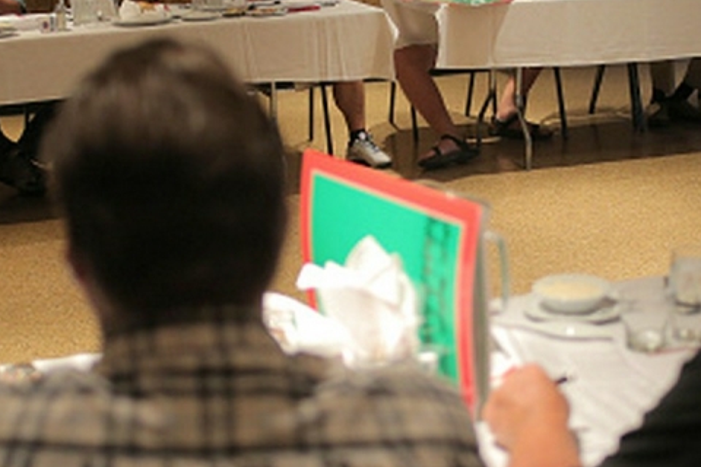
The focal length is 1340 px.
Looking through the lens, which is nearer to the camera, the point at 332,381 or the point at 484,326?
the point at 332,381

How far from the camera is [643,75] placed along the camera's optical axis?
8.02 metres

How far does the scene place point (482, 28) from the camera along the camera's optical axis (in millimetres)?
5547

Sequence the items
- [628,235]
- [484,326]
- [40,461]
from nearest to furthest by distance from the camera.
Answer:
1. [40,461]
2. [484,326]
3. [628,235]

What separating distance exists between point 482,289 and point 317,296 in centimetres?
36

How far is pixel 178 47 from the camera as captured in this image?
1176 mm

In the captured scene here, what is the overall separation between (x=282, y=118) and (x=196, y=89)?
20.9 ft

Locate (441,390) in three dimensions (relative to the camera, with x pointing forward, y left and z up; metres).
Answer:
(1.17, -0.08, -0.14)

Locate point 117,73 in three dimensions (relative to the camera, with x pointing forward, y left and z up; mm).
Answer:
(1126, 194, 133)

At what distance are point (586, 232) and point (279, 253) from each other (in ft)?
12.7

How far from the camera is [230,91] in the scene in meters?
1.14

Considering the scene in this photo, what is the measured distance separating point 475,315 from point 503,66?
13.2ft

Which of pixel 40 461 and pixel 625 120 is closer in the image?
pixel 40 461

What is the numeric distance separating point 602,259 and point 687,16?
1623 millimetres

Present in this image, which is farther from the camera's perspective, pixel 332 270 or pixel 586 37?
pixel 586 37

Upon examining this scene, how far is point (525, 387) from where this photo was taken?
1.65 m

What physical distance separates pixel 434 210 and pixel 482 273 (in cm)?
10

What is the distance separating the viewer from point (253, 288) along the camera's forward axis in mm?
1113

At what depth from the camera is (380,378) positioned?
115 cm

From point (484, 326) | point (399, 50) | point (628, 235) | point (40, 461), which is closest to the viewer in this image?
point (40, 461)

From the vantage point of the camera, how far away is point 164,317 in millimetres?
1076

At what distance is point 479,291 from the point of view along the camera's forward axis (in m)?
1.68

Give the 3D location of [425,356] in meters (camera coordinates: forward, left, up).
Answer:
(1.74, -0.10, -0.16)
